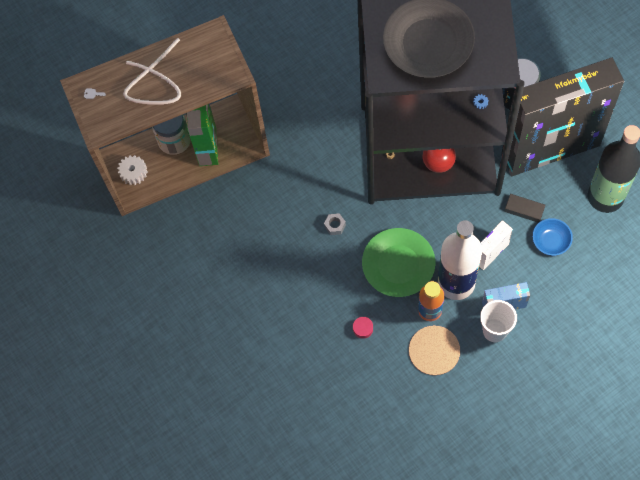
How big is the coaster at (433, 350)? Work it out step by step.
Actual size ~ 9.9 cm
Endpoints: (409, 350), (459, 350)
Apparent size = 459 - 409 = 50 px
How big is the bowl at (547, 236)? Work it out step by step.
Actual size ~ 7.8 cm
Endpoints: (533, 236), (572, 236)
Apparent size = 572 - 533 = 39 px
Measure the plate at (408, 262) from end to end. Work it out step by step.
Actual size ~ 14.6 cm
Endpoints: (362, 262), (434, 262)
Apparent size = 434 - 362 = 72 px
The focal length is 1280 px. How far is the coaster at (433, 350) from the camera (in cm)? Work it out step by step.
Depth = focal length * actual size / apparent size = 1280 * 9.9 / 50 = 253.4 cm
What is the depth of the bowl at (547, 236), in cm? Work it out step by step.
Depth = focal length * actual size / apparent size = 1280 * 7.8 / 39 = 256.0 cm
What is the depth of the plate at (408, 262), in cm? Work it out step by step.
Depth = focal length * actual size / apparent size = 1280 * 14.6 / 72 = 259.6 cm
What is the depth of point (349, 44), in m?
2.807
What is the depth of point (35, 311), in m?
2.620
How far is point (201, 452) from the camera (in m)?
2.500
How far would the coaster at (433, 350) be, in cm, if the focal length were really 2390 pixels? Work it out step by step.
Depth = focal length * actual size / apparent size = 2390 * 9.9 / 50 = 473.2 cm
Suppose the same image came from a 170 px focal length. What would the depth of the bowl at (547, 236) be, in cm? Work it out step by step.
Depth = focal length * actual size / apparent size = 170 * 7.8 / 39 = 34.0 cm
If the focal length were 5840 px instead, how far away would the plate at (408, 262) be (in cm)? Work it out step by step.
Depth = focal length * actual size / apparent size = 5840 * 14.6 / 72 = 1184.2 cm
